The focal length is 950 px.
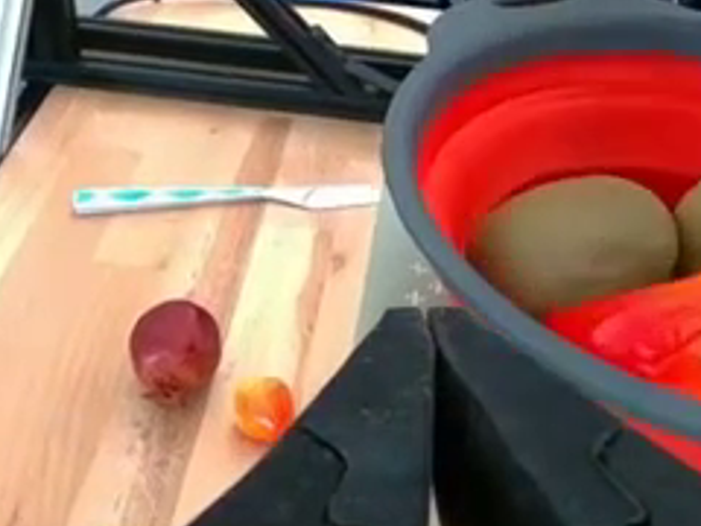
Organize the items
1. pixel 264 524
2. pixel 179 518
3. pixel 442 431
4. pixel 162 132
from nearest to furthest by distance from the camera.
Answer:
1. pixel 264 524
2. pixel 442 431
3. pixel 179 518
4. pixel 162 132

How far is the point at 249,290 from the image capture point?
54.8 centimetres

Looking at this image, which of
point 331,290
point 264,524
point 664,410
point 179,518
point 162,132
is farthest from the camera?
point 162,132

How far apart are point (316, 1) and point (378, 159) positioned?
0.756 feet

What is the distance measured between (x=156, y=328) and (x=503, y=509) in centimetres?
41.1

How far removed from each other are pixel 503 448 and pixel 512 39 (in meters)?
0.274

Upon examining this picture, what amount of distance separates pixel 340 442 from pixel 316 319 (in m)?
0.463

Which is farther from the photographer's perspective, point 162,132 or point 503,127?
point 162,132

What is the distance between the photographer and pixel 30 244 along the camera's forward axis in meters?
0.565

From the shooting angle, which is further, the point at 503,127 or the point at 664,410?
the point at 503,127

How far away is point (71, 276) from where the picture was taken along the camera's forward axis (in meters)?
0.546

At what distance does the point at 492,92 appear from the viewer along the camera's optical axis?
12.98 inches

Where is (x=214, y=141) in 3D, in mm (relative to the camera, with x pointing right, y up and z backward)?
(-95, 85, -652)

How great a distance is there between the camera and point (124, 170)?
62.3cm

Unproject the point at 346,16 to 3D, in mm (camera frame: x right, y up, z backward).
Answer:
(-4, 212, -797)

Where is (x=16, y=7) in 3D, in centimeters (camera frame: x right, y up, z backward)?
(-22.8, 17.3, -62.1)

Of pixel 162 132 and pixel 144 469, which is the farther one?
pixel 162 132

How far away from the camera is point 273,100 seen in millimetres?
683

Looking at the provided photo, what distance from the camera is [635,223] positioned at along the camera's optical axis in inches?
11.76

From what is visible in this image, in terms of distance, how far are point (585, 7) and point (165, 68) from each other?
0.422 metres

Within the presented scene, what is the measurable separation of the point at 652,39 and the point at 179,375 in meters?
0.269

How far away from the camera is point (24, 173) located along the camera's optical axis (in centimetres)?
61.3

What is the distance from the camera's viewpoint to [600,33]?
33.8cm
